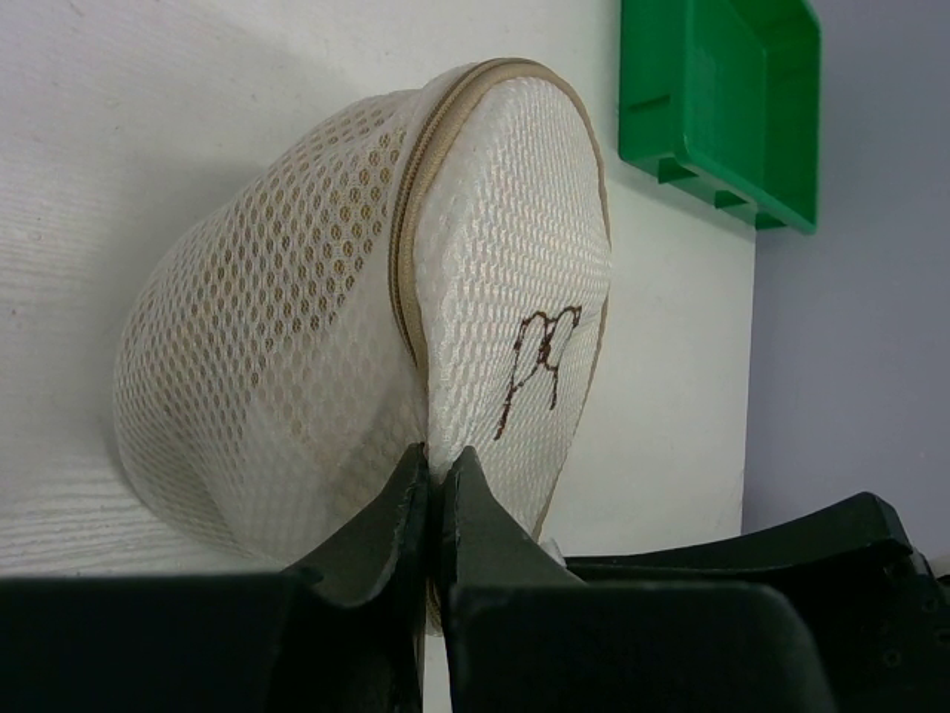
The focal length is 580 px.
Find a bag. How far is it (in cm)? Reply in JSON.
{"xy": [397, 290], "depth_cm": 12.2}
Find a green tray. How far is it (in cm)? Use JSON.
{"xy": [717, 73], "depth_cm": 59.0}
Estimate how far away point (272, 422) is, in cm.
14.8
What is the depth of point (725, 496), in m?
0.653
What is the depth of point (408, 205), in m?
0.121
